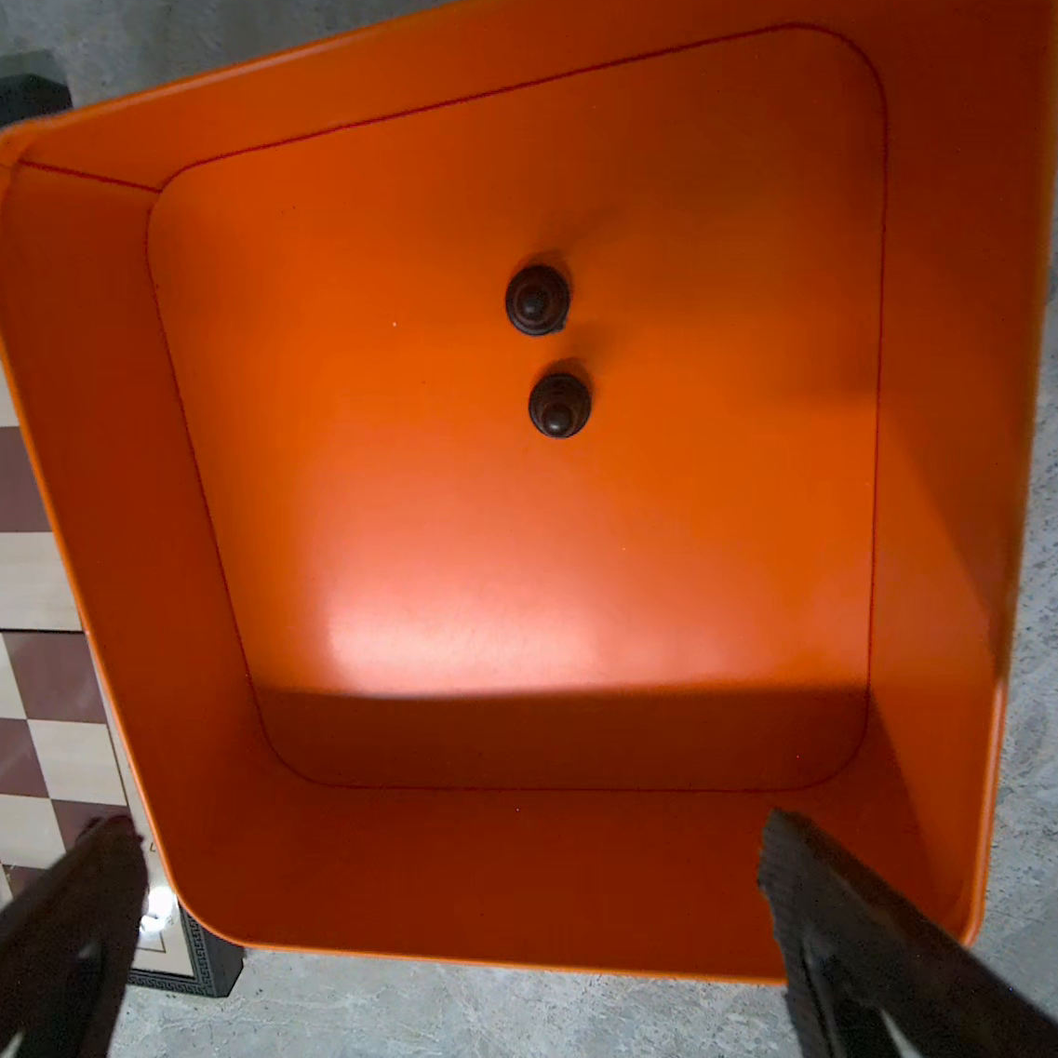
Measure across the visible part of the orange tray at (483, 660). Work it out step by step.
Actual size ≈ 18.2 cm
Edges: (34, 460), (1026, 460)
Size in pixels = 1026 − 34 = 992 px
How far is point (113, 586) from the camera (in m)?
0.150
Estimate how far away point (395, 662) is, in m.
0.195
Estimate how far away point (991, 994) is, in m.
0.066
